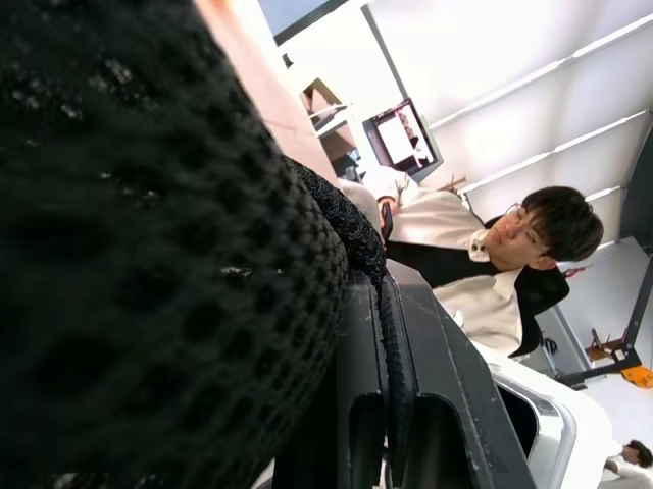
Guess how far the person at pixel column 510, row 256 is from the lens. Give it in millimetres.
939 millimetres

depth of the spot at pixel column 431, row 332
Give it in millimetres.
67 millimetres

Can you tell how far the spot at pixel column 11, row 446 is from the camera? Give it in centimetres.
4.3 centimetres

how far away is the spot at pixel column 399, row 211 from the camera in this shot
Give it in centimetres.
110.5 centimetres

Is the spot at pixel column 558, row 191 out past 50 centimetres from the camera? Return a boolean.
True

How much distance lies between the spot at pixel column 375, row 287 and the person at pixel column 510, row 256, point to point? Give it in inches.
37.7 inches

